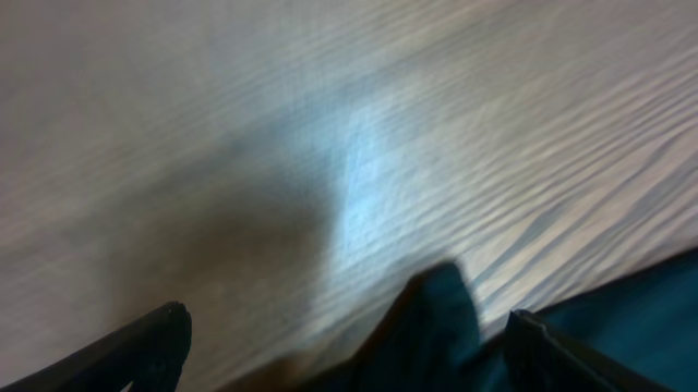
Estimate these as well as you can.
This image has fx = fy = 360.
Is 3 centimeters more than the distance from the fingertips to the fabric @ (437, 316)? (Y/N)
N
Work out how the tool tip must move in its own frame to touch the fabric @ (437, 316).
right: 3.9 centimeters / down: 4.2 centimeters / forward: 4.4 centimeters
